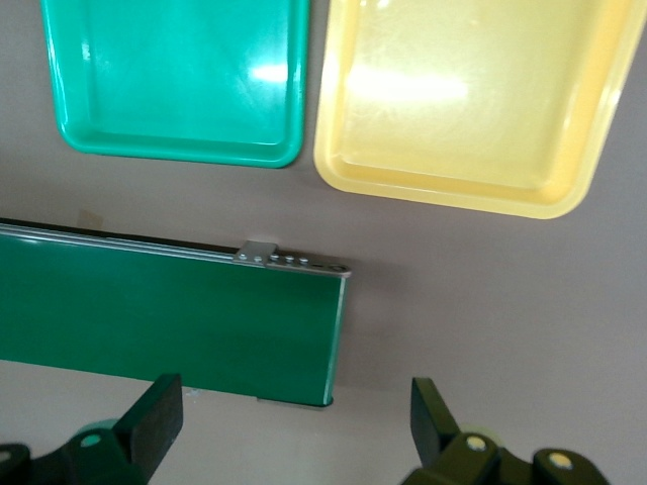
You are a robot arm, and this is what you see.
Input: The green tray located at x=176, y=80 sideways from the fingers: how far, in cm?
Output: My estimate is 14.0 cm left.
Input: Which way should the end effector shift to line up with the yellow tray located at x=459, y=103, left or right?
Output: Right for the yellow tray located at x=459, y=103.
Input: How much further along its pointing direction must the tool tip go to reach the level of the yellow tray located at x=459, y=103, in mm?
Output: The yellow tray located at x=459, y=103: 238 mm.
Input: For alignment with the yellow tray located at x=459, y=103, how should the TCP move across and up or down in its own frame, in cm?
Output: Shift 14.4 cm right and 17.1 cm up.
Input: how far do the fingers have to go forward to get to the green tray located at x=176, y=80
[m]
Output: That'd be 0.261 m.
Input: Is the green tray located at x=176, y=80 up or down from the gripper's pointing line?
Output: The gripper should go up.
